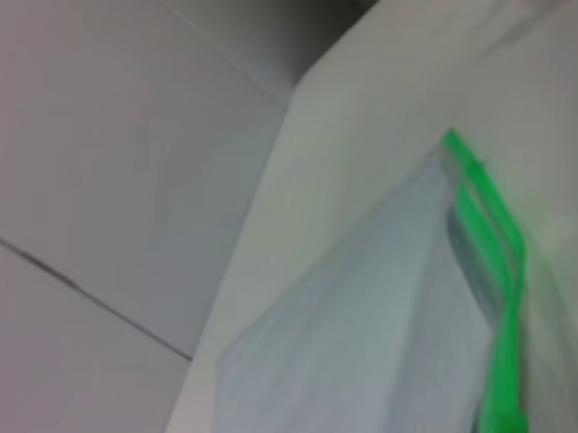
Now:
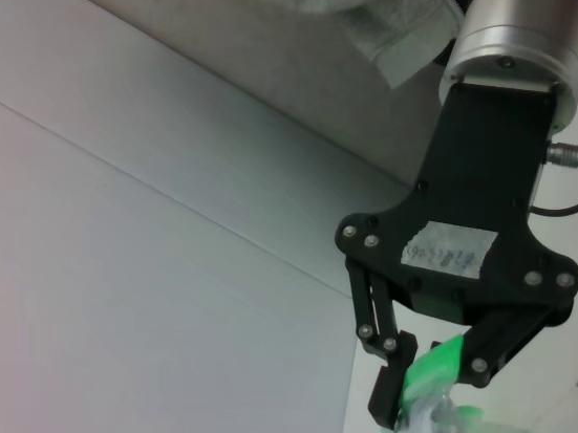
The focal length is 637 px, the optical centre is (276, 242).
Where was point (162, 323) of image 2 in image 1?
[71, 82]
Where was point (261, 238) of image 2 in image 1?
[191, 19]
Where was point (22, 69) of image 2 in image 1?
out of view
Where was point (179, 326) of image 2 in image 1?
[91, 90]
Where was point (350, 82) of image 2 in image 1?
out of view
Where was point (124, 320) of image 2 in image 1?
[29, 69]
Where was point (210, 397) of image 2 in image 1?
[116, 167]
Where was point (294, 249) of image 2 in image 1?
[224, 38]
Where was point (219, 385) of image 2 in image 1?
[127, 157]
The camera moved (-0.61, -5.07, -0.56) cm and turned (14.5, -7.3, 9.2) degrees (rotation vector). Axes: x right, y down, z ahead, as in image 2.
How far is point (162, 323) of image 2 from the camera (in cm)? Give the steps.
Same point in image 1: (71, 82)
Lens distortion: small
With the camera's turn undone = (71, 82) rotated by (-14.5, 7.3, -9.2) degrees = (152, 275)
Shift in y = 275 - 323 = -48 px
Pixels from centre = 275 - 242 = 33 px
Depth = (focal length * move down - pixels from centre * move ahead) / shift = (637 * (-5.07) - 33 * (-0.56)) / (-48) = (-3229.59 - (-18.48)) / (-48) = -3211.11 / (-48) = 66.9 cm
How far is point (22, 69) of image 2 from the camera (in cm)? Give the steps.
Same point in image 1: out of view, so can't triangulate
Depth ≈ 81.7 cm
